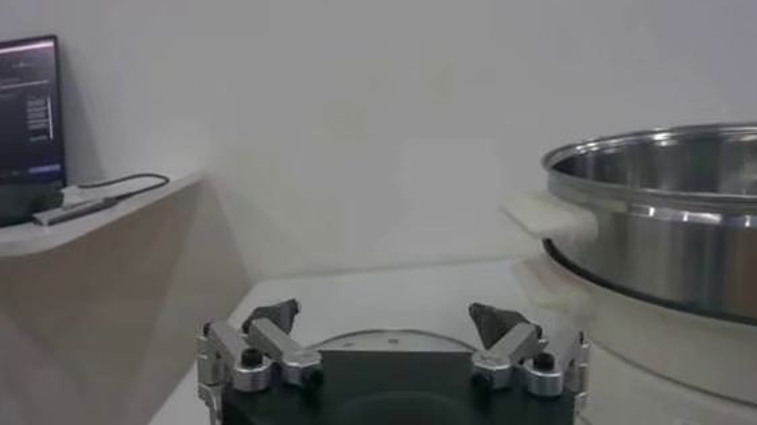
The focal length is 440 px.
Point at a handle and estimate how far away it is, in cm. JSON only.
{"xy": [547, 217], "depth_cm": 32.4}
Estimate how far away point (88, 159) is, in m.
0.776
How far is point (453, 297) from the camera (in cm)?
61.9
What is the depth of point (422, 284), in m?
0.671
